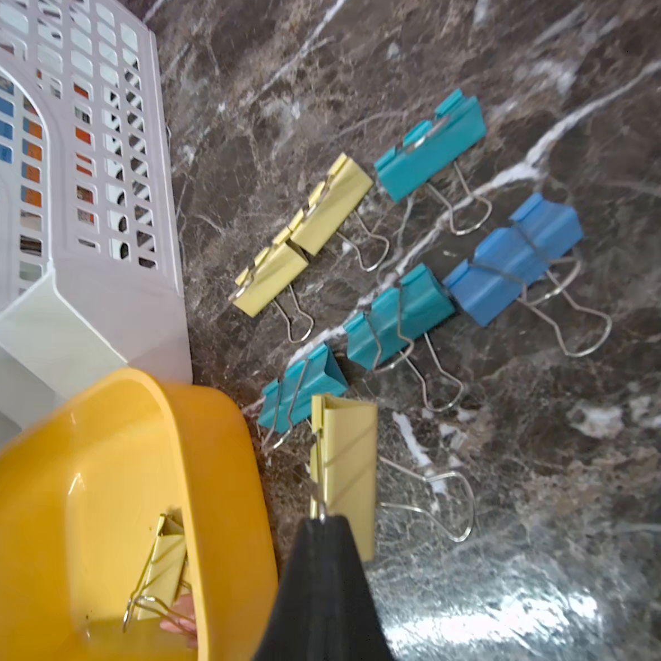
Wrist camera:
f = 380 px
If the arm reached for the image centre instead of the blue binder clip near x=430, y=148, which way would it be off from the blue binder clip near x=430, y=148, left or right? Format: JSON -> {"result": "left"}
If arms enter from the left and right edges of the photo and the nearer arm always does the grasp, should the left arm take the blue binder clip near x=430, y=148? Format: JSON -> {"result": "no"}
